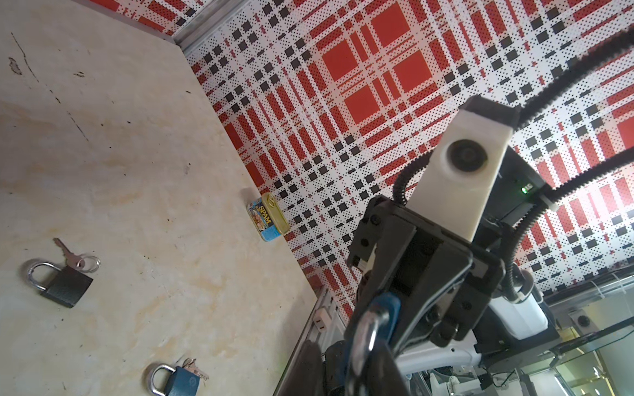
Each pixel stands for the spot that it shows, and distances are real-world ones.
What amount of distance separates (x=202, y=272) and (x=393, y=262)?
39.4 cm

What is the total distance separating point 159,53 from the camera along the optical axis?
639 millimetres

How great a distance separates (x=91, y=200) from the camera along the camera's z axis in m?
0.38

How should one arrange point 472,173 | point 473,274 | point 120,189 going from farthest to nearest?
point 120,189
point 473,274
point 472,173

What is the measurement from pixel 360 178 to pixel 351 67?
10.31 inches

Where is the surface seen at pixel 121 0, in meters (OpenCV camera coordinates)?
(-0.390, -0.373, 0.602)

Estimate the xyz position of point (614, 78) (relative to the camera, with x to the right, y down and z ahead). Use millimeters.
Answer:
(653, -245, 539)

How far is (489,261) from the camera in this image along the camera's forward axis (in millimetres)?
172

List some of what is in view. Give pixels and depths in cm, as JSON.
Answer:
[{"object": "silver shackle", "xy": [364, 339], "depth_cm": 8.4}, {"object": "Spam can", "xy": [268, 215], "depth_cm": 64.5}]

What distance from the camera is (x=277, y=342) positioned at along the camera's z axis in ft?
1.79

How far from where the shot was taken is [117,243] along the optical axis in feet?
1.25

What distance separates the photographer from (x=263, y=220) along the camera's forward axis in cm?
64.9

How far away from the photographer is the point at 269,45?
0.73 m

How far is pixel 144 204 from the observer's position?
0.44 m

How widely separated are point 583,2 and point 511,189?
0.64m

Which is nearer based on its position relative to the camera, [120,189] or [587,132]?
[120,189]

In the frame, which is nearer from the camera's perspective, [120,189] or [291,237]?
[120,189]

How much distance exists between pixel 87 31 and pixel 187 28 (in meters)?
0.28
